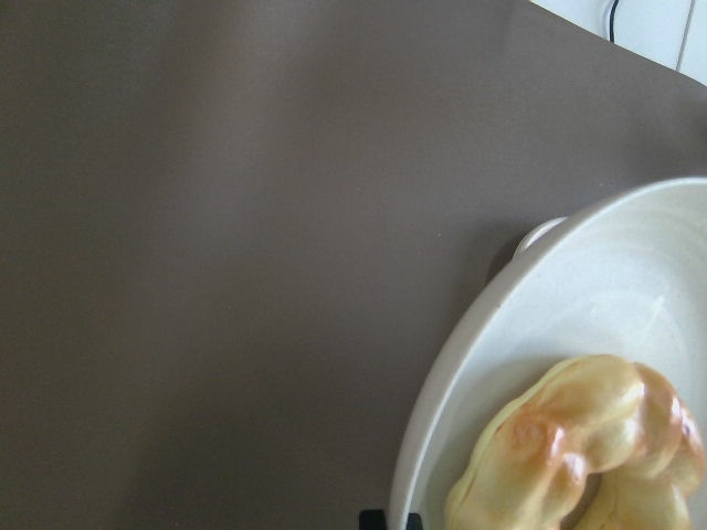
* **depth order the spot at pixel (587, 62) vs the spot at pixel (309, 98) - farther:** the spot at pixel (587, 62)
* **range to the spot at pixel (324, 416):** 26.1 centimetres
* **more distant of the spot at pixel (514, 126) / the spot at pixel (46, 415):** the spot at pixel (514, 126)
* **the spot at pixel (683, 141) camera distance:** 33.1 centimetres
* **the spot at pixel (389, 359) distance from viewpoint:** 27.1 centimetres
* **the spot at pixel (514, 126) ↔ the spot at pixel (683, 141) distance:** 12.4 centimetres
